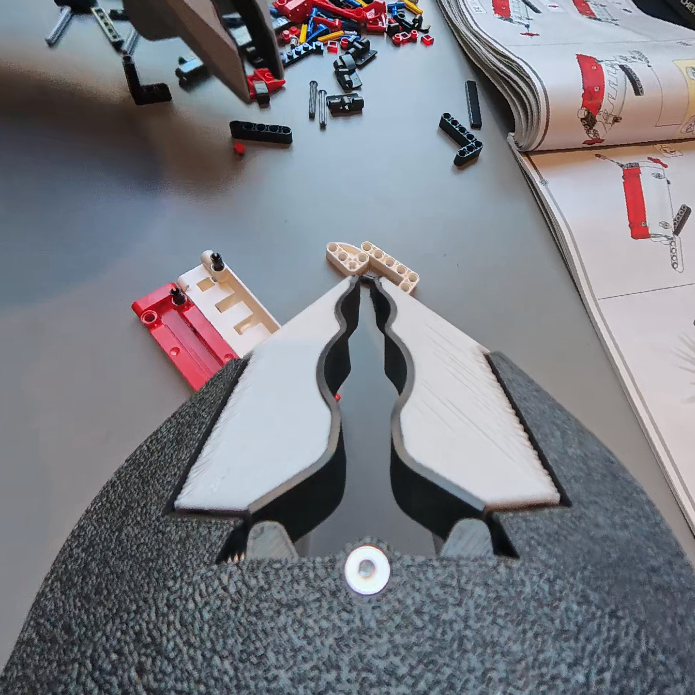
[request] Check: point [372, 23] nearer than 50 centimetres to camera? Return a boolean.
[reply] True
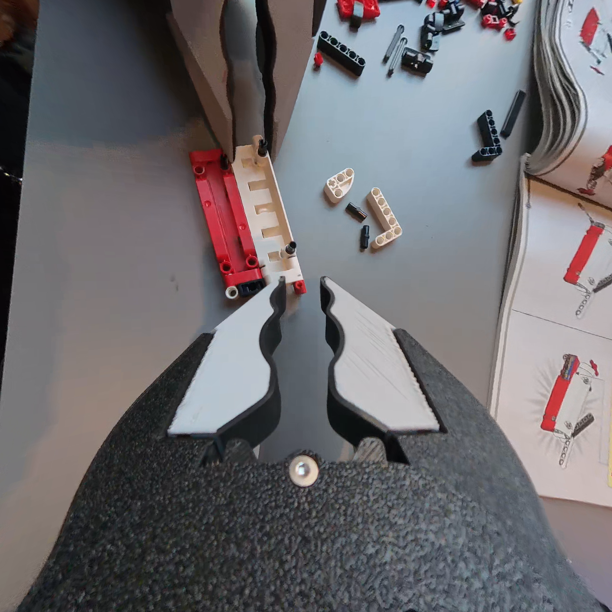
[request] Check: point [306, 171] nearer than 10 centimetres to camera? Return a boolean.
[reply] False
